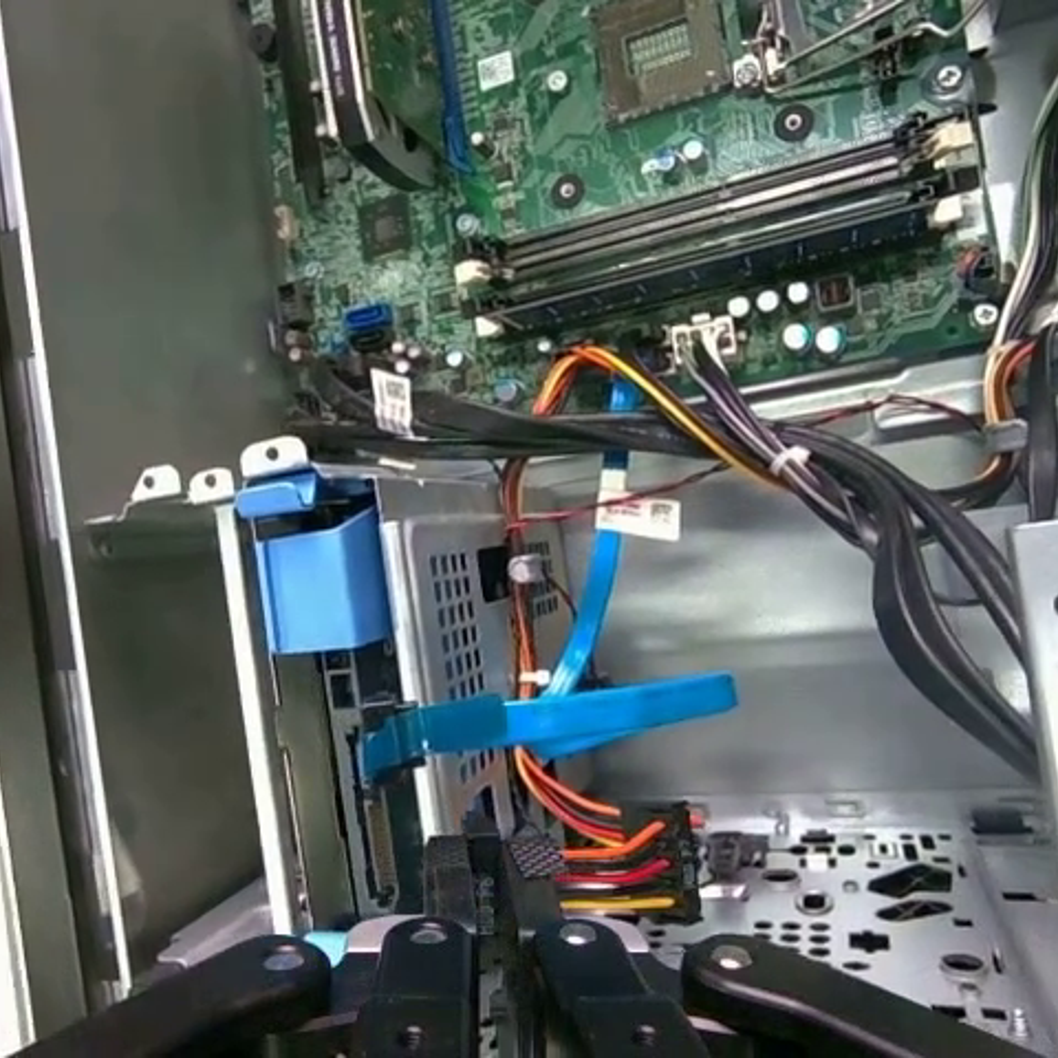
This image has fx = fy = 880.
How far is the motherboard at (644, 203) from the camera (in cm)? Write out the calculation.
Real size: about 25.0 cm
Endpoints: (278, 203), (984, 203)
Apparent size = 984 - 278 = 706 px
Depth = focal length * real size / apparent size = 880 * 25.0 / 706 = 31.2 cm
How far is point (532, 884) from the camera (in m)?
0.14
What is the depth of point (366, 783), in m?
0.20
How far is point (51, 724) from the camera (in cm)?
20.8
